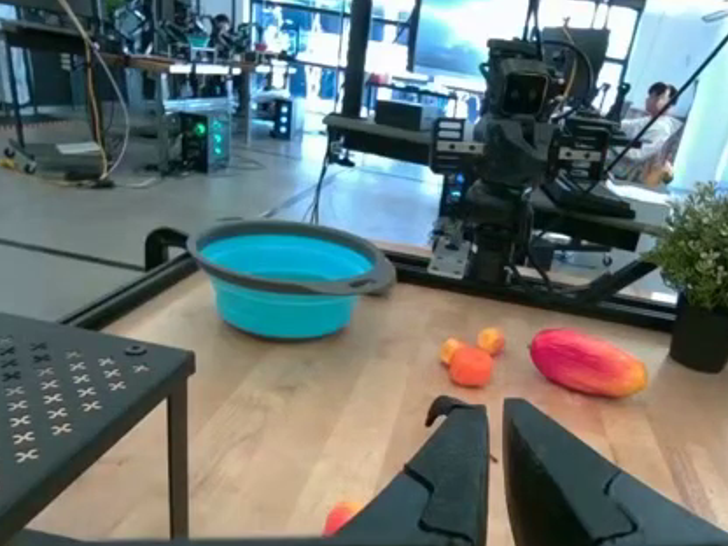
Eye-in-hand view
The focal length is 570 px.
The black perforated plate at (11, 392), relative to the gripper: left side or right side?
Left.
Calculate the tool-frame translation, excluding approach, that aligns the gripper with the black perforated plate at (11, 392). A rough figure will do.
17cm to the left, then 4cm down.
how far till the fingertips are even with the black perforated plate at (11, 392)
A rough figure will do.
Approximately 10cm.
